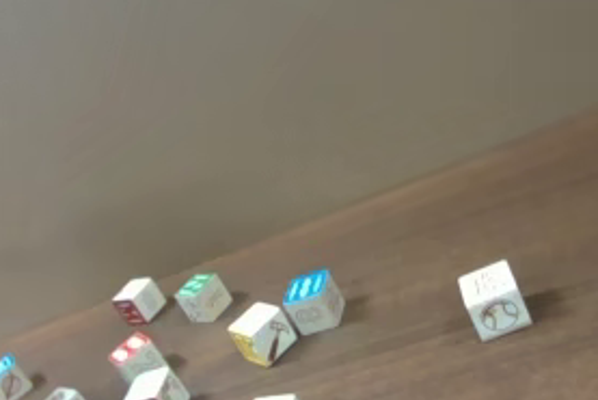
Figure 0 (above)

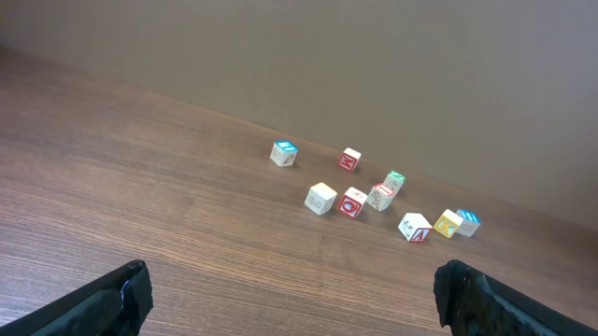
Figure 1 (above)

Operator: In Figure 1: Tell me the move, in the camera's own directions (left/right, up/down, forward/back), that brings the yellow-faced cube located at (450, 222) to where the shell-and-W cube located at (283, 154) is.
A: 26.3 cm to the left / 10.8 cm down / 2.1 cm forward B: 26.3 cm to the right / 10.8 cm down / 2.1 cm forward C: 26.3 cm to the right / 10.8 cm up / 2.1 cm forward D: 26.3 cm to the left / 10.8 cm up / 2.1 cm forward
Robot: D
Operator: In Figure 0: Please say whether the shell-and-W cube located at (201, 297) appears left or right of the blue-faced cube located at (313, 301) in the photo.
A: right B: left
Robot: B
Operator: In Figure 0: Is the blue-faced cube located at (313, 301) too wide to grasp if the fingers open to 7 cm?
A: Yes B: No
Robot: B
